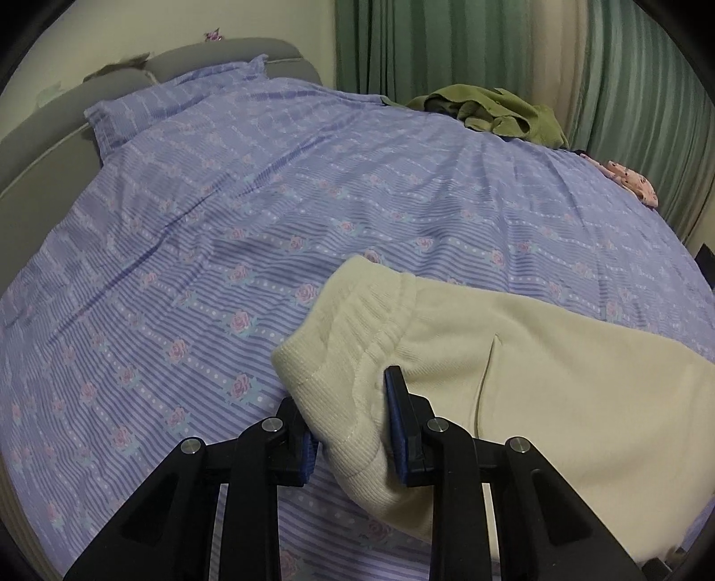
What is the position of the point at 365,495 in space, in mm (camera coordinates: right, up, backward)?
(4, -63, -74)

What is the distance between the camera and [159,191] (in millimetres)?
320

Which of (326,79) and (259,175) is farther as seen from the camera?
(326,79)

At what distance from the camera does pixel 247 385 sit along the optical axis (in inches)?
7.49

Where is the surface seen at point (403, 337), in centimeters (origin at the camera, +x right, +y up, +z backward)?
(2.8, -1.9, -15.3)

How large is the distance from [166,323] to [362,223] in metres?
0.23

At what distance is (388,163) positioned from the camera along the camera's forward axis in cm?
40.4

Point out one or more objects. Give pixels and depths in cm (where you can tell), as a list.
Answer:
- olive-green garment (496, 111): 69.8 cm
- purple rose-print bedsheet (223, 214): 31.9 cm
- grey headboard (58, 134)
- pink patterned cloth (635, 183)

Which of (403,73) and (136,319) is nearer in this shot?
(136,319)

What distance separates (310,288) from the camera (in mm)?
245

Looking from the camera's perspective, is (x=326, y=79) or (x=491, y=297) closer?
(x=491, y=297)

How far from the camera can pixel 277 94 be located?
53.5cm

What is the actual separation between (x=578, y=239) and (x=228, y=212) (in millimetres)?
488

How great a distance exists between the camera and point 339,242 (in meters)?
0.28

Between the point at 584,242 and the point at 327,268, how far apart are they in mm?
361

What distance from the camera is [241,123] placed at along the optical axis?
42.9cm

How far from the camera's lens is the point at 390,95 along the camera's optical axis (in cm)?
154.5

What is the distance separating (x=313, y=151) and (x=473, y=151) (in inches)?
12.95
